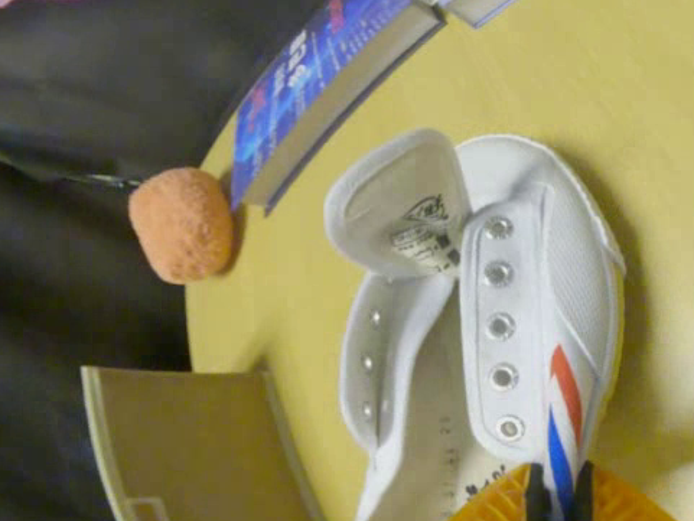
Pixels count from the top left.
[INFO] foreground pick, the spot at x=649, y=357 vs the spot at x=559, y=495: The spot at x=559, y=495.
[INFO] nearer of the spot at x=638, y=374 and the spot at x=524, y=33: The spot at x=638, y=374.
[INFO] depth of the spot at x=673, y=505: 12.6 cm.
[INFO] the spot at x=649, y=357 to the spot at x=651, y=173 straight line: 8.7 cm.
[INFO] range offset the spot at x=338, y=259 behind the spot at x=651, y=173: 19.0 cm.
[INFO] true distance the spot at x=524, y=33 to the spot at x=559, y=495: 26.9 cm.
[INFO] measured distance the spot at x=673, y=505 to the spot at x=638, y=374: 6.5 cm.
